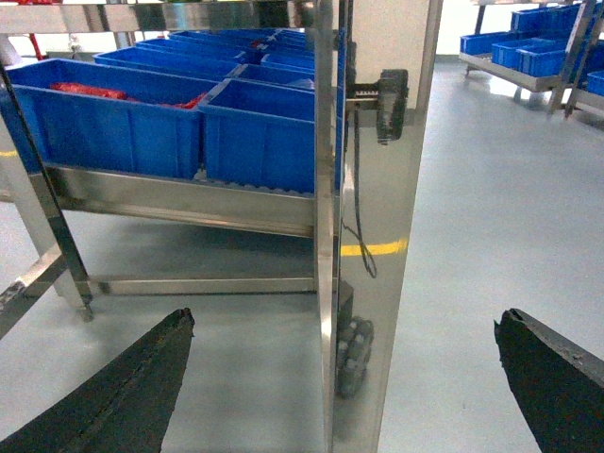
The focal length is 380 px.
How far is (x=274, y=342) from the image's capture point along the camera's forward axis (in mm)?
846

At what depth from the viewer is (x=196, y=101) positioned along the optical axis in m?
1.04

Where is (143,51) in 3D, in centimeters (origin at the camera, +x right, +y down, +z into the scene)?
(-60.6, -67.9, 138.5)

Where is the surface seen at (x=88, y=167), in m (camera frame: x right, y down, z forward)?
(-0.493, -0.153, 0.844)

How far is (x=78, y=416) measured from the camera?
66 mm

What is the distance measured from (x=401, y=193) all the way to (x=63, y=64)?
46.95 inches

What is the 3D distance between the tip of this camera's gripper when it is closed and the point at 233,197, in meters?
0.79

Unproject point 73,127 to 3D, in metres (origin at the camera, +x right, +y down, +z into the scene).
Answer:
(-0.509, -0.233, 0.815)

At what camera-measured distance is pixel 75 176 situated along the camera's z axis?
2.723ft

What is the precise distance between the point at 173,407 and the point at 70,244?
0.88 meters

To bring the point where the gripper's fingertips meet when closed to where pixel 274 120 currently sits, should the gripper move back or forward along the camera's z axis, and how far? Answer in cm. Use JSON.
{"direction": "forward", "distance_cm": 71.1}

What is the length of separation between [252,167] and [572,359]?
33.20 inches

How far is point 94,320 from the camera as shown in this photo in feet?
2.95

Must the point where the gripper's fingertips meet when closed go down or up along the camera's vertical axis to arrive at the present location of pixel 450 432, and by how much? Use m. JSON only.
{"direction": "down", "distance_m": 0.328}

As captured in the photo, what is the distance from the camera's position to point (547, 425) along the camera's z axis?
0.08 metres

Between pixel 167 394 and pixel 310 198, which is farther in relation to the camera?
pixel 310 198

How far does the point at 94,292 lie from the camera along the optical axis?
3.009ft

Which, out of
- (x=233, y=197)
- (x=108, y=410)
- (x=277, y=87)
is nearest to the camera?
(x=108, y=410)

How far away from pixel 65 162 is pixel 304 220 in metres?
0.56

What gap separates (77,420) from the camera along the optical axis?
0.214 feet

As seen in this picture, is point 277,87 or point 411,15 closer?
point 411,15

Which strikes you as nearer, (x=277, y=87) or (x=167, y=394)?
(x=167, y=394)

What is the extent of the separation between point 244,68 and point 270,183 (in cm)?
64.5

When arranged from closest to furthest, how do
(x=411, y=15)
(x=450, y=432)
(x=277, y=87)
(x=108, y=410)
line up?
1. (x=108, y=410)
2. (x=411, y=15)
3. (x=450, y=432)
4. (x=277, y=87)

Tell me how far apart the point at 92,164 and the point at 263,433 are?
0.69 meters

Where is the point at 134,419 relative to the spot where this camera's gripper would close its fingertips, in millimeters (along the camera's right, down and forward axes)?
(-44, 15, -24)

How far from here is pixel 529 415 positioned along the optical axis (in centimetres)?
8.8
